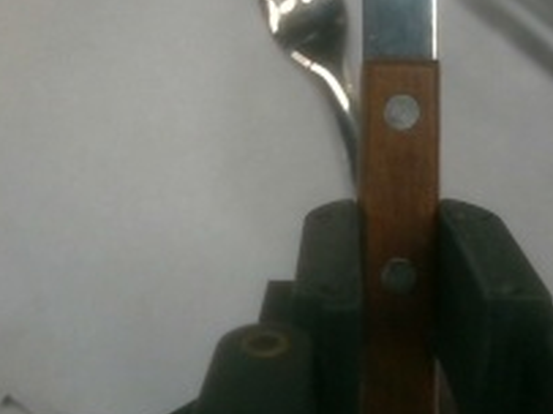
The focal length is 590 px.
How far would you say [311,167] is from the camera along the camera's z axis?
17.3 centimetres

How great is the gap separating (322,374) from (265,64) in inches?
5.00

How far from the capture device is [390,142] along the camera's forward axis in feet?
0.28

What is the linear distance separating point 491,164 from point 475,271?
0.345 ft

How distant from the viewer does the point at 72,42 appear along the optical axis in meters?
0.19

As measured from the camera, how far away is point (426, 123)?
3.29 inches

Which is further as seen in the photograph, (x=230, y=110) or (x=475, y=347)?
(x=230, y=110)

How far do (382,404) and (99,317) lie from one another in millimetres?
109

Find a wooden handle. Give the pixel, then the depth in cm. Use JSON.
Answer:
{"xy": [399, 153], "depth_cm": 8.4}

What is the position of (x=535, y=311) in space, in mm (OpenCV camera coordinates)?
(30, 12, 66)

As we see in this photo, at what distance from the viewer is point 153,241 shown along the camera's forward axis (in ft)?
0.57

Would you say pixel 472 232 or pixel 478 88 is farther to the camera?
pixel 478 88

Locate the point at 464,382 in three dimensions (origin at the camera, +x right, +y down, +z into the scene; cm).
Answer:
(2.4, 2.2, 7.3)

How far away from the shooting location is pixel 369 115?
8.5 cm

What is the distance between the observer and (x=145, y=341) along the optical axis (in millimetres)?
170

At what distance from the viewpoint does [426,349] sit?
0.278 feet
